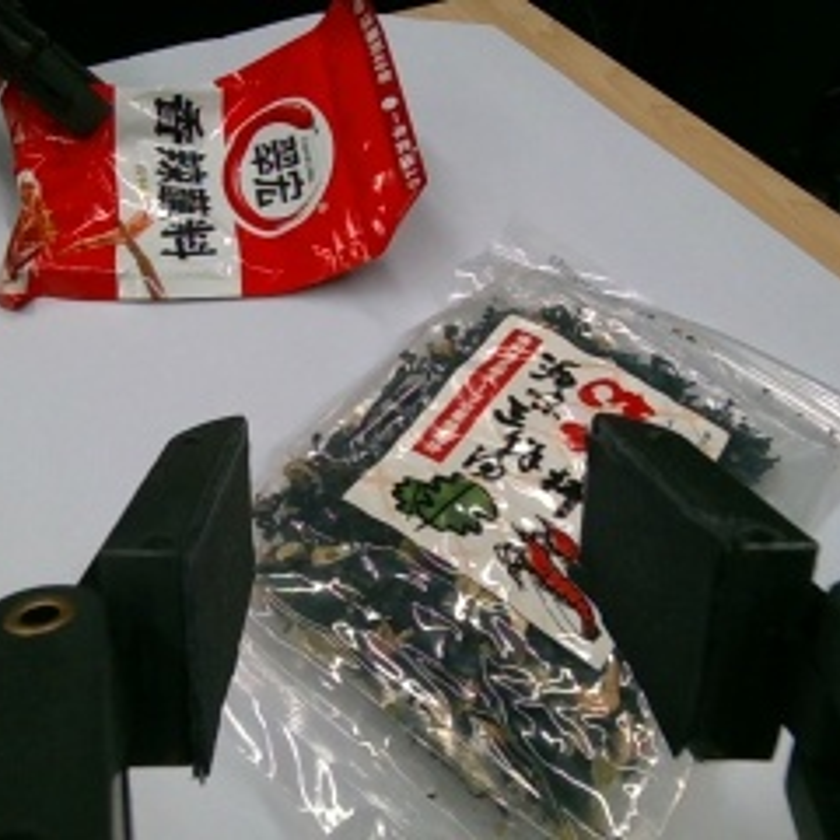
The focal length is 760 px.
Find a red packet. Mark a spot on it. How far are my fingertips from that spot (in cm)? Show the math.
Where the fingertips would meet: pixel (412, 464), depth ≈ 11.2 cm
Red packet: pixel (236, 190), depth ≈ 39.5 cm
Forward = object depth - fingertip depth = 39.5 - 11.2 = 28.3 cm
Right of the fingertips ≈ -6.9 cm
Down from the fingertips ≈ -12.6 cm
Distance = √(forward² + right² + down²) = √(28.3² + (-6.9)² + (-12.6)²) = 31.7 cm
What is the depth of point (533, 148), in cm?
44.9
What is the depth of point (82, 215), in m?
0.375
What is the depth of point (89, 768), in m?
0.050
